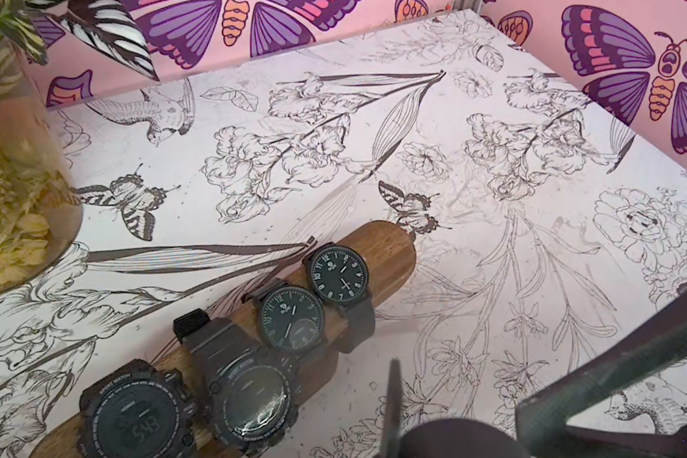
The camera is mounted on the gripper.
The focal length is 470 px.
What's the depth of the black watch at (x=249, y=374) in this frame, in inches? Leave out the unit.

9.8

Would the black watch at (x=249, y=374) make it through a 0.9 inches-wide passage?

no

